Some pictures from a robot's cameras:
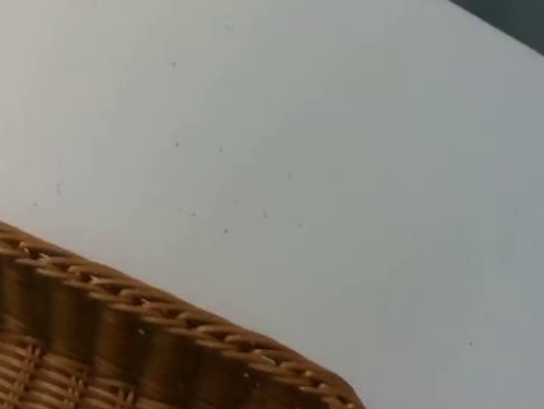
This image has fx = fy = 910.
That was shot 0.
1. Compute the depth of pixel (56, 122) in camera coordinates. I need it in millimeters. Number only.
508
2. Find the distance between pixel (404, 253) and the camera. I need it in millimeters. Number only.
495
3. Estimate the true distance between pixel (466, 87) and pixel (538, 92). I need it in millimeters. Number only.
44
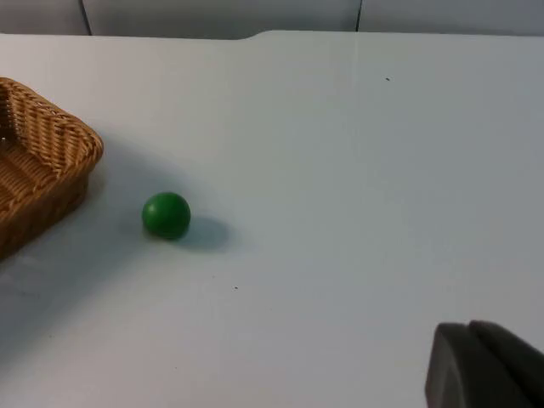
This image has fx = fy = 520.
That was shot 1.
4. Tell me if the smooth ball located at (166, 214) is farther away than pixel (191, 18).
nope
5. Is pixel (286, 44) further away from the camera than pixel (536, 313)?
yep
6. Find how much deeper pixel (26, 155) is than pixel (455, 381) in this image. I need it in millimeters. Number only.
467
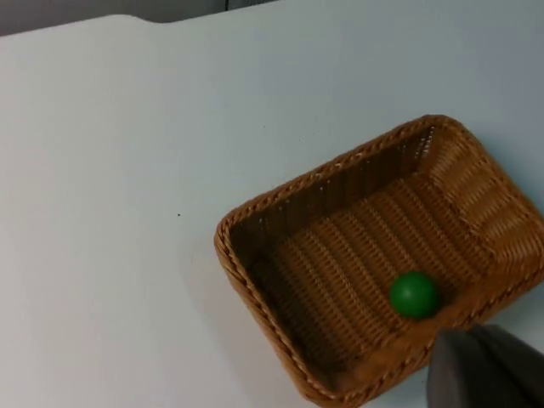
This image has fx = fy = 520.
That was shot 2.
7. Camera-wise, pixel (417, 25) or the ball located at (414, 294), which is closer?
ball located at (414, 294)
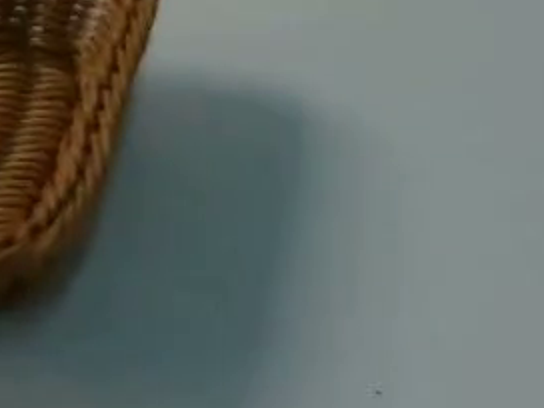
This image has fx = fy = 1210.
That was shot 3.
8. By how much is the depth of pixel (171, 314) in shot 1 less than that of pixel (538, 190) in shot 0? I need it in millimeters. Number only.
76
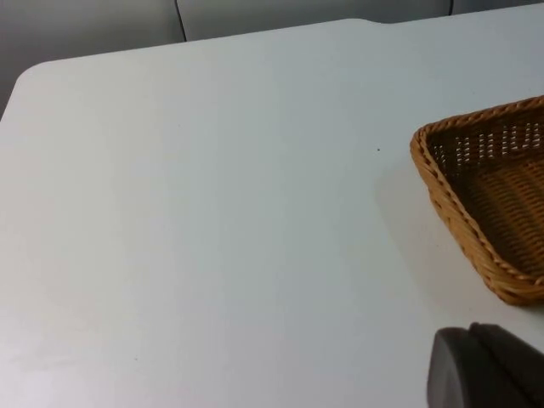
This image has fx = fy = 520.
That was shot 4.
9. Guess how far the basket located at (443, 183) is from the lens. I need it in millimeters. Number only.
438
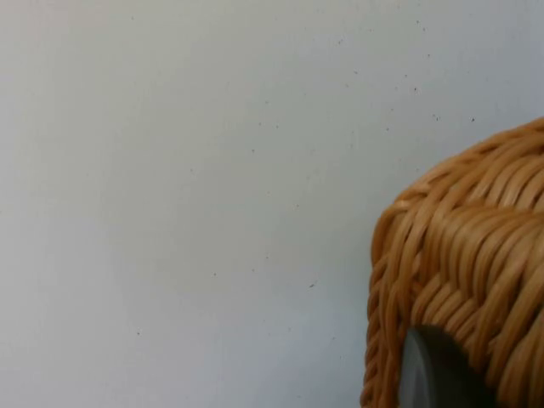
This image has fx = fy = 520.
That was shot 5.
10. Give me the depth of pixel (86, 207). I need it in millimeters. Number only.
224
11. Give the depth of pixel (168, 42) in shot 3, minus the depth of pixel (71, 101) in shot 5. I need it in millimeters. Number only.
394
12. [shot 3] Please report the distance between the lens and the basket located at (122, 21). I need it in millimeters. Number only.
518
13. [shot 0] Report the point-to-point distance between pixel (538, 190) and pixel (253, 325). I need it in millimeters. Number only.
185
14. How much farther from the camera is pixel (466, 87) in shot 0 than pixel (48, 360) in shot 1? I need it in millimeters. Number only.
130
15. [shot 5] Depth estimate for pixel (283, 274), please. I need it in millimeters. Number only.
288
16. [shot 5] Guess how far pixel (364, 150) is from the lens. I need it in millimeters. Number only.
294
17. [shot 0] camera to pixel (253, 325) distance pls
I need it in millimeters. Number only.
470
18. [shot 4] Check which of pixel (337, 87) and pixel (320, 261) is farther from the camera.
pixel (337, 87)
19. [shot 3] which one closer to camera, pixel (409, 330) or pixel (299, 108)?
pixel (409, 330)
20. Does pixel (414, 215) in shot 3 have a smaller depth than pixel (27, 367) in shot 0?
nope
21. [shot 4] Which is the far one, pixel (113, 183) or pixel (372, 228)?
pixel (113, 183)
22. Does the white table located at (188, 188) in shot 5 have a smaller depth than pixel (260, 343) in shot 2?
yep
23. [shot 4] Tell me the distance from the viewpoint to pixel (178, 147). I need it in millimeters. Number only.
604
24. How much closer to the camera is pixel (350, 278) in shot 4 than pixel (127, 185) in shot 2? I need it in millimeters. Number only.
77
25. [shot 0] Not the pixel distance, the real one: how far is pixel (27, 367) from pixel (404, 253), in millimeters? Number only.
205
